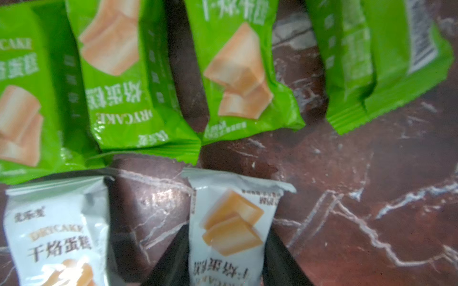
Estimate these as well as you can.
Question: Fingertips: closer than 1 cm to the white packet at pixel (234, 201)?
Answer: No.

